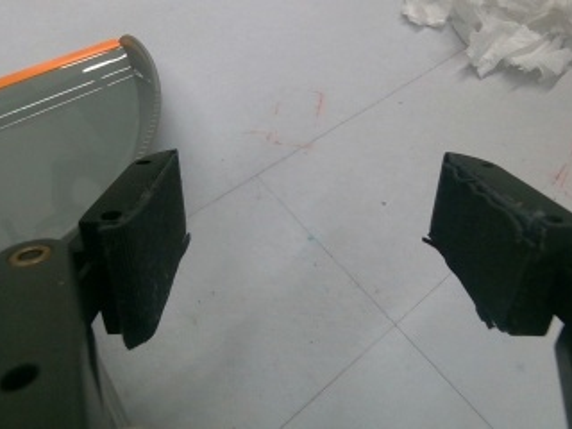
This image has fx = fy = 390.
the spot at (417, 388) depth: 13.9 cm
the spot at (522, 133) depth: 20.5 cm
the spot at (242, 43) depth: 24.0 cm
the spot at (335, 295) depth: 15.7 cm
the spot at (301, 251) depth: 16.7 cm
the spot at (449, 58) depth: 23.4 cm
